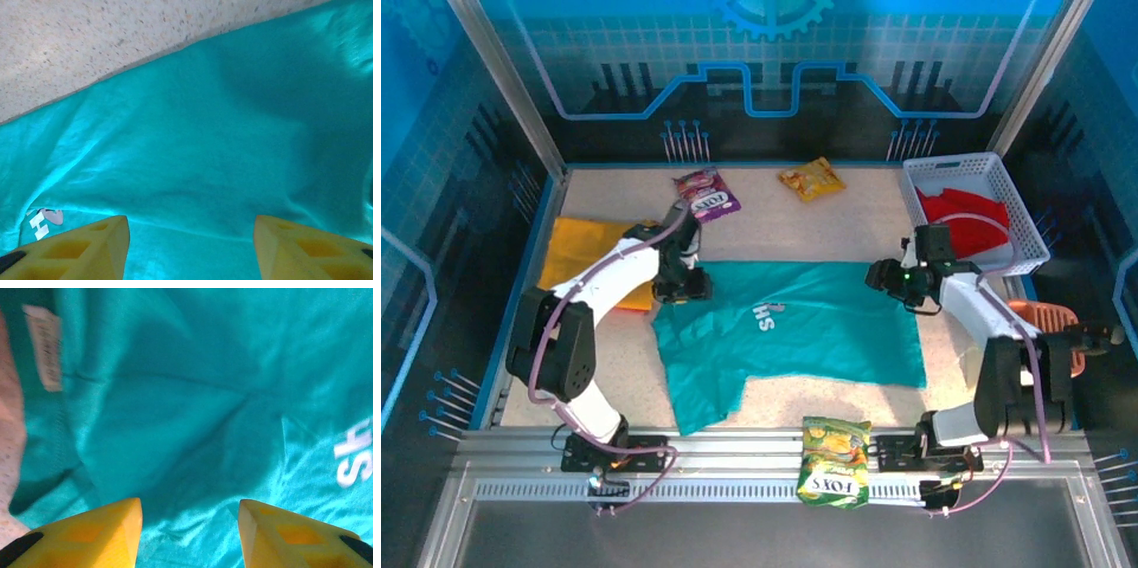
How far should the hand move laterally to line up with the collar label located at (x=48, y=346) in centimetres?
Answer: left 8.0
in gripper frame, up/down to the collar label located at (x=48, y=346) in centimetres?
Answer: up 5.6
Project the fingertip-to-collar label located at (x=48, y=346) vector onto the approach axis: how long is it in centimetres? Number only.
Answer: 6.3
